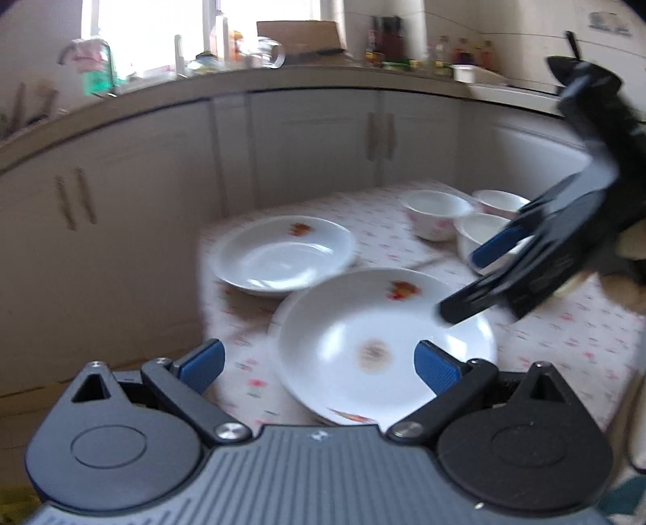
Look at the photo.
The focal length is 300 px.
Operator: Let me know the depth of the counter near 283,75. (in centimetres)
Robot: About 57.2 centimetres.
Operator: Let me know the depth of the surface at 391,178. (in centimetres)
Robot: About 89.6 centimetres.
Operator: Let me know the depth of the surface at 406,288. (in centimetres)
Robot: About 29.5 centimetres.
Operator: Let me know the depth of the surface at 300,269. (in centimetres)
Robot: About 38.6 centimetres.
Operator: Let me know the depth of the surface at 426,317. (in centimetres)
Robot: About 27.5 centimetres.
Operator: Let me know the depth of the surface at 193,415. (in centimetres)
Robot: About 6.5 centimetres.
